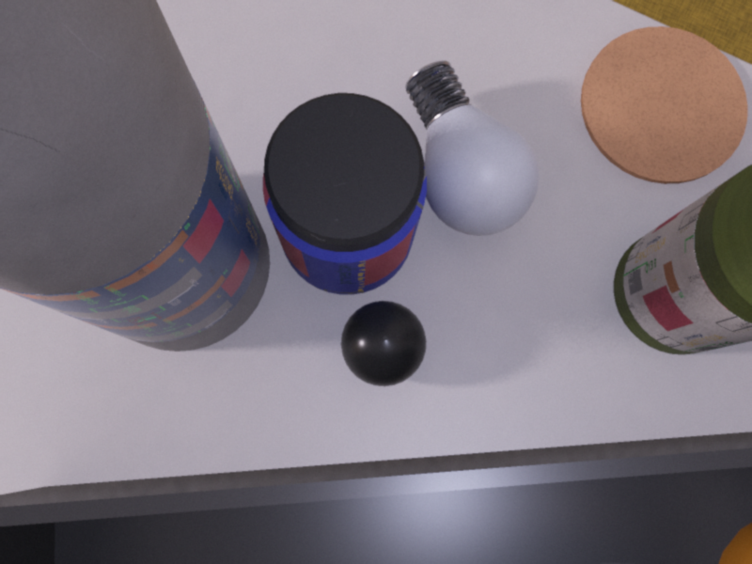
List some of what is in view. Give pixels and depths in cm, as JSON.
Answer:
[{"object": "ball", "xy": [383, 343], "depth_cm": 32.3}, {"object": "jar", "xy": [345, 191], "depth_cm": 27.7}]

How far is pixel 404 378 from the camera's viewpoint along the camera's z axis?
33.5 centimetres

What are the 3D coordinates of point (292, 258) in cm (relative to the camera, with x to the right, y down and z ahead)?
(-3.7, -1.0, 32.8)

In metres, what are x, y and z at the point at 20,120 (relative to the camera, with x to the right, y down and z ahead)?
(-0.062, -0.028, 0.129)

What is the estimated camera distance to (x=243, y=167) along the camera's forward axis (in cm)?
37.9

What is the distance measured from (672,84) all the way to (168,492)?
32.1 centimetres

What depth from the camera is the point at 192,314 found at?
28.7 cm

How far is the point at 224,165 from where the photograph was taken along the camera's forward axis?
242mm

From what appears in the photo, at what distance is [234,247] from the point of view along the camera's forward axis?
27.6 centimetres

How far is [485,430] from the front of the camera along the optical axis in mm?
356

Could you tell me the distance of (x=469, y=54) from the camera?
1.295 feet

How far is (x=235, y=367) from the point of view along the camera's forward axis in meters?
0.36

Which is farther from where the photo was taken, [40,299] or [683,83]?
[683,83]

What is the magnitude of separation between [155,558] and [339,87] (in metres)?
0.25

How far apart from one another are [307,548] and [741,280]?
0.22 meters

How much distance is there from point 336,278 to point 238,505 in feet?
0.39

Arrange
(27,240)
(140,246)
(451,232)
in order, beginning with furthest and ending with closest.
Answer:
(451,232), (140,246), (27,240)

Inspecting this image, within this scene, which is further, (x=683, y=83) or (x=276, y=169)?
(x=683, y=83)
